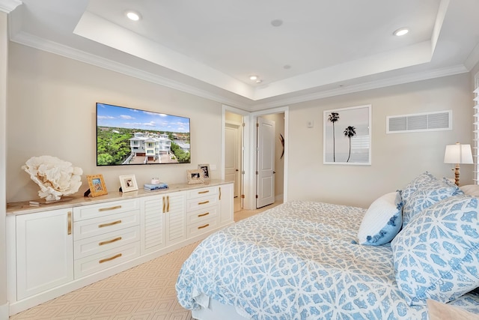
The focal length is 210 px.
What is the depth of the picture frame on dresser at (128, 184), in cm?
273.2
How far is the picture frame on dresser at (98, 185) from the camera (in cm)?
240.8
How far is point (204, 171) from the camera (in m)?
3.912
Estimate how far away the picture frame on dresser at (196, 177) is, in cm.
355.5
